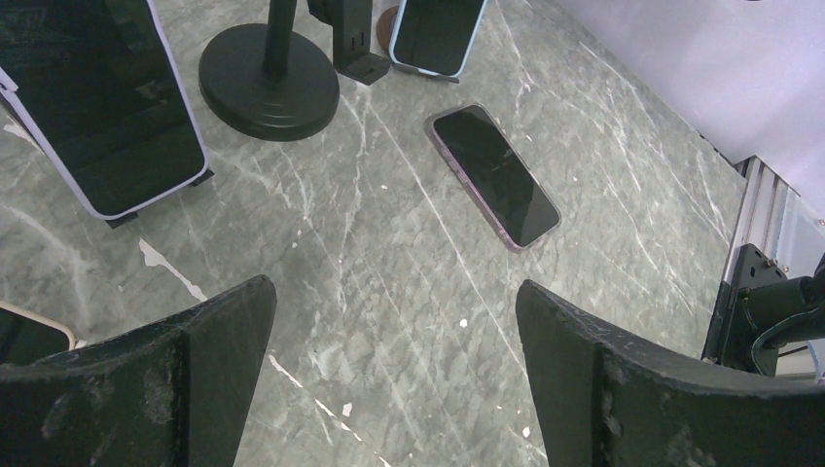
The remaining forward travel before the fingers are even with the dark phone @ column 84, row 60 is 10.9 centimetres.
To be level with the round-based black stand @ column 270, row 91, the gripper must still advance 22.0 centimetres.
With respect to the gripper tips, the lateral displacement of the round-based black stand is 10.9 centimetres left.
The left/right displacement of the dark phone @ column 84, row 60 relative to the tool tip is 15.2 centimetres left.
